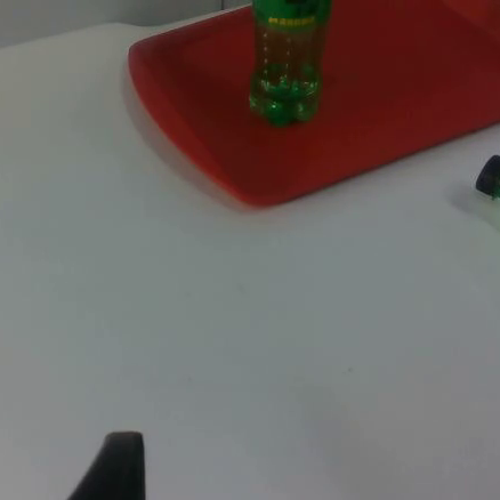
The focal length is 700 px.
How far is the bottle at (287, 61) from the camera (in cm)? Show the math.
Real span ≈ 5.2 cm
Opposite edges: (256, 60), (320, 63)
Span in pixels = √((320 − 256)² + (63 − 60)²) = 64 px
Distance from the camera = focal length × real span / span in pixels = 700 × 5.2 / 64 = 56.9 cm
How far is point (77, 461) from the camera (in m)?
0.428
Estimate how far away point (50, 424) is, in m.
0.445
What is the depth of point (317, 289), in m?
0.503
